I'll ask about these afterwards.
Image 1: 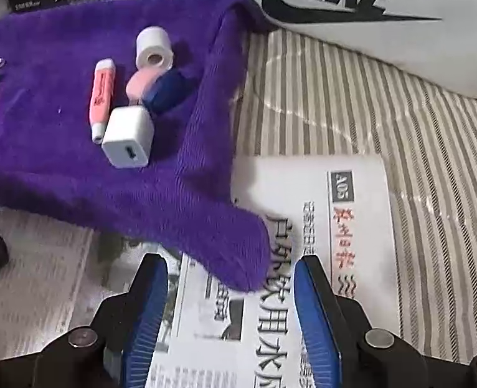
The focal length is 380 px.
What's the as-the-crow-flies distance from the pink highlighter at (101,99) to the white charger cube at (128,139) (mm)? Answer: 69 mm
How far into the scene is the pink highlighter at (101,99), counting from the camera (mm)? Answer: 266 mm
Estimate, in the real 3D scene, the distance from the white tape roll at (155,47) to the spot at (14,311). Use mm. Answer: 212 mm
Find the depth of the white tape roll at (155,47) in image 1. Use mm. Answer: 272 mm
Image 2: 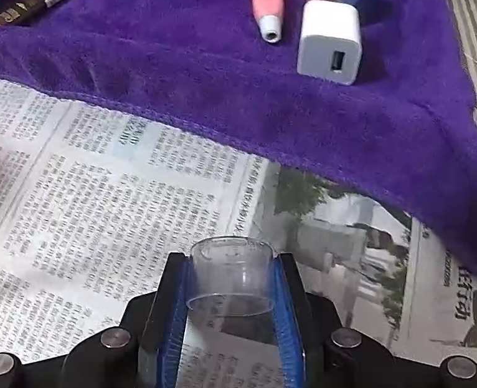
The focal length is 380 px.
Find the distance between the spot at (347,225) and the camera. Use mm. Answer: 137 mm
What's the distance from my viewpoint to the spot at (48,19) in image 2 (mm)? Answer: 199 mm
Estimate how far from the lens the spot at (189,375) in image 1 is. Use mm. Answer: 172 mm
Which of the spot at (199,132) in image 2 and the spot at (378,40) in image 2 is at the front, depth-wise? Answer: the spot at (199,132) in image 2
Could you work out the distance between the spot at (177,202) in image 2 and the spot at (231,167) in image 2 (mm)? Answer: 26 mm
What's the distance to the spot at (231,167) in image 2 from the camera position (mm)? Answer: 150 mm
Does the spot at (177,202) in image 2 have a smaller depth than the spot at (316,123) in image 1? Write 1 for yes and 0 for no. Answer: 1
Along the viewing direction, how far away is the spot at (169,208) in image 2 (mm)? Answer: 142 mm
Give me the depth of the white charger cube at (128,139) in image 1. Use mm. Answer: 221 mm
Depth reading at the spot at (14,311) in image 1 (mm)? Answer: 197 mm
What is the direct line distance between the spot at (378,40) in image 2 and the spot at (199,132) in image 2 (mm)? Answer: 108 mm
